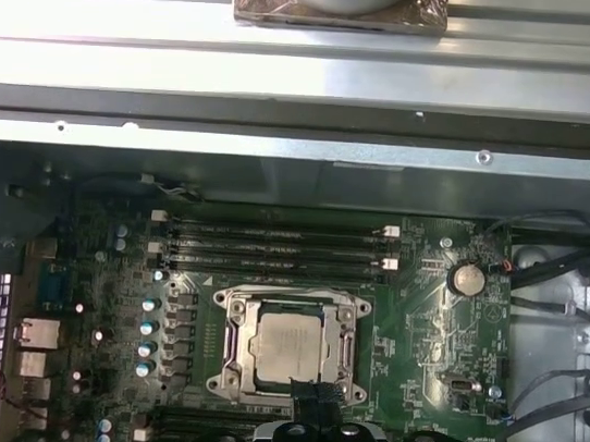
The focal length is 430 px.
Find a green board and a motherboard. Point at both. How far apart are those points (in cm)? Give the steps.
Green board: pixel (425, 334), depth ~ 28.4 cm
Motherboard: pixel (185, 312), depth ~ 28.0 cm
Difference across the image ~ 15.8 cm
Depth difference = 28.4 - 28.0 = 0.4 cm
Total distance = sqrt(difference across the image**2 + depth difference**2) = sqrt(15.8**2 + 0.4**2) = 15.8 cm
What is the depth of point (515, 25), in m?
0.328
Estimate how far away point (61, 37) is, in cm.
33.2
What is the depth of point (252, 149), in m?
0.142
